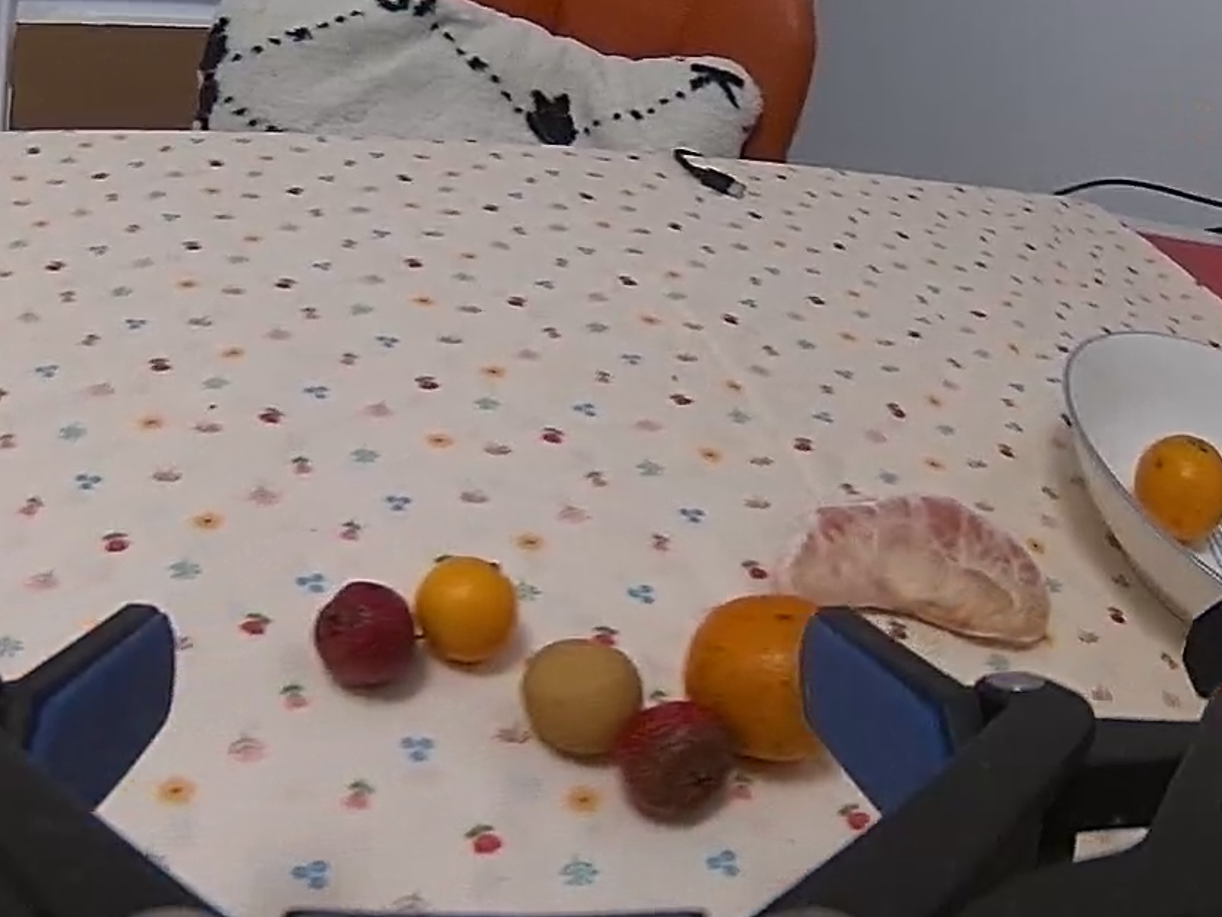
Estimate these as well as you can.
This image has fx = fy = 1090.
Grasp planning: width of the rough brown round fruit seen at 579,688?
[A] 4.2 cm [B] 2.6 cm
B
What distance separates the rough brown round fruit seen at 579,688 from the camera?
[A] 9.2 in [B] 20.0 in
A
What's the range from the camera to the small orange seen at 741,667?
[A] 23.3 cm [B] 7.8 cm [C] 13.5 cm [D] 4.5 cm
A
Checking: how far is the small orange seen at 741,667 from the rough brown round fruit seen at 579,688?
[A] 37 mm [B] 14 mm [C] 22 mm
A
